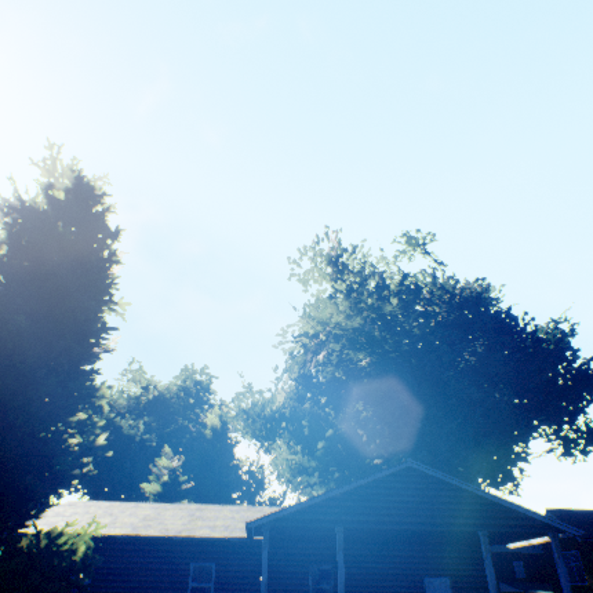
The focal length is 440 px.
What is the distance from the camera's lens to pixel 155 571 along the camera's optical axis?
670 inches

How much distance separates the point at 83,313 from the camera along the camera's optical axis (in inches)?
447

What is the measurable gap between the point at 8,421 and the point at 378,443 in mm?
22718

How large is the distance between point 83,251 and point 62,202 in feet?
5.78

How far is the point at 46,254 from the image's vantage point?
1123 centimetres

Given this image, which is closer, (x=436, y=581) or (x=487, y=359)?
(x=436, y=581)

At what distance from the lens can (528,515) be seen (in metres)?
14.5

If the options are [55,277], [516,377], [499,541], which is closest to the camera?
[55,277]

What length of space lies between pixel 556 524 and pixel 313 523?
824cm

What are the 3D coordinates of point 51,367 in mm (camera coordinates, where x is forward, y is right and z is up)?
(9808, -5601, -1675)

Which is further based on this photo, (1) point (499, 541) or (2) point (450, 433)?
(2) point (450, 433)

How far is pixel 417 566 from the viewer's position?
18029 mm

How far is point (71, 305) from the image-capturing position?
434 inches

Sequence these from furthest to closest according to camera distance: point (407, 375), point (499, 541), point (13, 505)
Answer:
point (407, 375) → point (499, 541) → point (13, 505)

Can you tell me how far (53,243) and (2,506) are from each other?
6.28m

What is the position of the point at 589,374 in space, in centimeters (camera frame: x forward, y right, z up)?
(3454, 2280, -631)

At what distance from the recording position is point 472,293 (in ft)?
123

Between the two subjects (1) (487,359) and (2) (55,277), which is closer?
(2) (55,277)

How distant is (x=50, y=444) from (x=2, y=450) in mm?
1030

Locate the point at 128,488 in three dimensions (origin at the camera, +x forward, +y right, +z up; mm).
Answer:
(52984, -21298, -24656)

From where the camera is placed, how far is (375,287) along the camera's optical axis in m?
33.7

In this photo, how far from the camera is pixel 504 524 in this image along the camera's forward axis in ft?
48.4

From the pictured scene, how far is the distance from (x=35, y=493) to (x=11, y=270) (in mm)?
5261
